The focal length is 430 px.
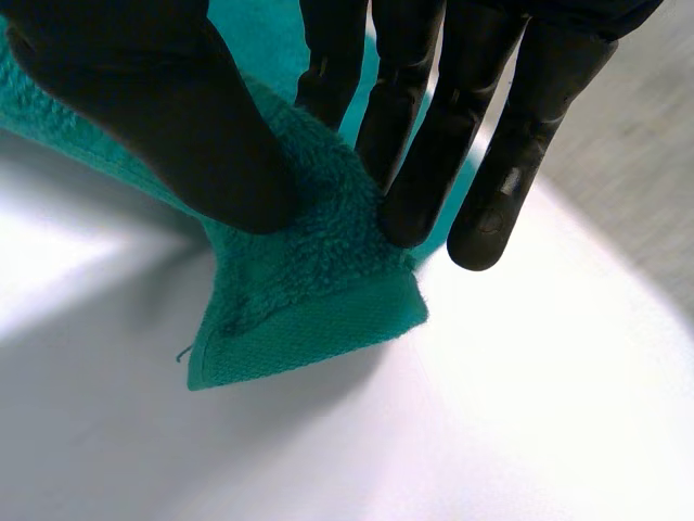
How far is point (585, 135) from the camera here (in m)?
0.511

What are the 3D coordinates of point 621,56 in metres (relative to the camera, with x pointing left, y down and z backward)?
(-0.307, -0.220, -0.465)

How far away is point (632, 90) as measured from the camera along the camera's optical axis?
0.472 meters

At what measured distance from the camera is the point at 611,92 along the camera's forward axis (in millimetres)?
482

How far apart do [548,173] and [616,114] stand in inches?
3.80

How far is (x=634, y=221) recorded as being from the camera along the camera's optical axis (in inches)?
20.58

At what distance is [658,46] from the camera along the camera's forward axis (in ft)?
1.467

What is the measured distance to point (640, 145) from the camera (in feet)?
1.605

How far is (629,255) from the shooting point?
1.759ft

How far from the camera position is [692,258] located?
50.9 cm

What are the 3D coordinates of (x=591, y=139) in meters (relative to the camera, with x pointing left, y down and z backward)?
(-0.298, -0.141, -0.509)

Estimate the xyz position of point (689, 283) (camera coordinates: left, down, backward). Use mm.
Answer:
(-426, 33, -521)

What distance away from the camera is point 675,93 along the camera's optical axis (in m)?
0.456
